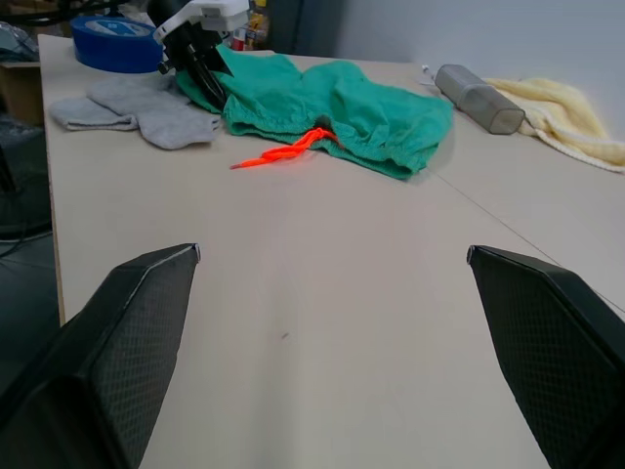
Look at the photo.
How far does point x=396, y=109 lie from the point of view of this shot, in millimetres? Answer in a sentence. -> From where the picture was taken, point x=396, y=109 is about 506mm away.
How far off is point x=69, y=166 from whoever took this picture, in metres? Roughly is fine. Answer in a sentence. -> Point x=69, y=166 sits 0.31m from the camera.
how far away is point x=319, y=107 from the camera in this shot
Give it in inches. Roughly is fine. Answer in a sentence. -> From the viewpoint of this photo, point x=319, y=107 is 20in away.
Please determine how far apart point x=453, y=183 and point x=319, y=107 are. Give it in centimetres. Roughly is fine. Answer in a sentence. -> The Euclidean distance from point x=453, y=183 to point x=319, y=107 measures 20cm.
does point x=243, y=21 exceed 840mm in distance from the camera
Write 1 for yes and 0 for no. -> 0
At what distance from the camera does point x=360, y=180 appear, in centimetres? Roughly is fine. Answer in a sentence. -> Point x=360, y=180 sits 40cm from the camera.
